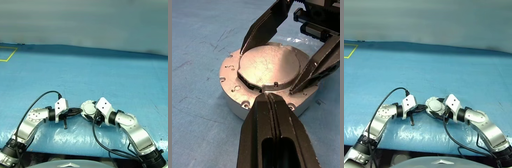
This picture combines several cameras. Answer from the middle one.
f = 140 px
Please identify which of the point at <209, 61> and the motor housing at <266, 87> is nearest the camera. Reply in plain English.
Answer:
In the comparison between the point at <209, 61> and the motor housing at <266, 87>, the closer to the camera is the motor housing at <266, 87>.
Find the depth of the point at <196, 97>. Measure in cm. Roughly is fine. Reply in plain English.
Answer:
Along the camera's viewing axis, the point at <196, 97> is 15 centimeters out.
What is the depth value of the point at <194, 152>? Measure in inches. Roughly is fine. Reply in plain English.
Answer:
The point at <194, 152> lies at roughly 4 inches from the camera.
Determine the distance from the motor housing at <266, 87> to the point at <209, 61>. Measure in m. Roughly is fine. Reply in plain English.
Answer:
Taking depth into account, the motor housing at <266, 87> and the point at <209, 61> are 0.12 meters apart.
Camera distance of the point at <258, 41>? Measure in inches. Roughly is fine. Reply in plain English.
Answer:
Along the camera's viewing axis, the point at <258, 41> is 6 inches out.
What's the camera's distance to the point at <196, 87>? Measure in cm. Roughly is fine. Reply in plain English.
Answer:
Measured from the camera, the point at <196, 87> is 16 centimeters away.
